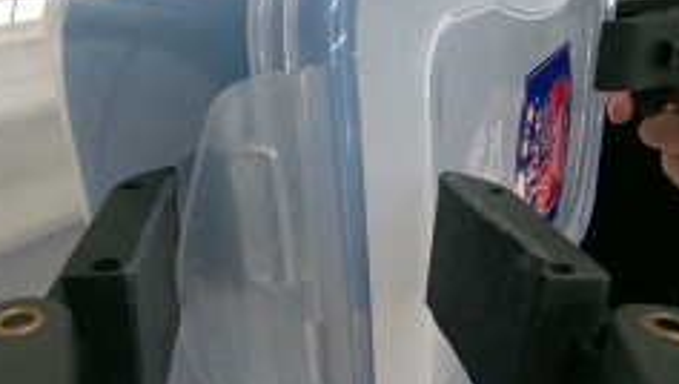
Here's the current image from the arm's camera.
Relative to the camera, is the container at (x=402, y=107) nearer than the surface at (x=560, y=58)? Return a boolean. true
